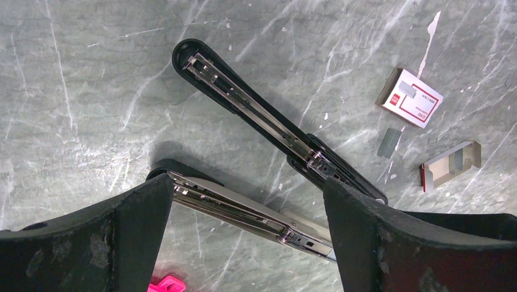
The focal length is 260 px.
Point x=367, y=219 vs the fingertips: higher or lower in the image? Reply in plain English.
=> Point x=367, y=219 is lower in the image.
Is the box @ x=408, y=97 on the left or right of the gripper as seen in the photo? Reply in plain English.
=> Right!
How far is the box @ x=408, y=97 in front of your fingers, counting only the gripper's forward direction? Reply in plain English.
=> Roughly 124 millimetres ahead of the tips.
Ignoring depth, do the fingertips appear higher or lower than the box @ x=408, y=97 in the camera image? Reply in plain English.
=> In the camera image, the fingertips appear lower than the box @ x=408, y=97.
